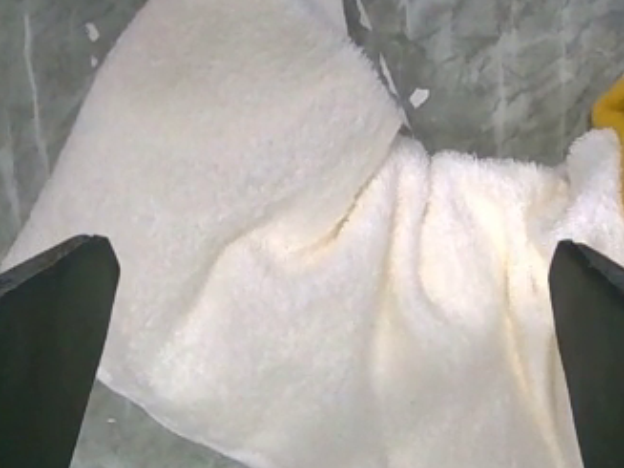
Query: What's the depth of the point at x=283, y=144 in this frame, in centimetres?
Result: About 26.5 cm.
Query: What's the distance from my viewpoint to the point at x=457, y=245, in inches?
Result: I'd say 11.9 in.
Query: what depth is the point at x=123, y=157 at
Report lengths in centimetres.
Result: Its depth is about 26.9 cm.
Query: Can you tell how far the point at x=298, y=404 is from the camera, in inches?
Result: 11.3 in.
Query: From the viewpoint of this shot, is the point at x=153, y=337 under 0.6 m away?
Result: yep
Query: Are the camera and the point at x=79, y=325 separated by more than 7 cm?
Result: yep
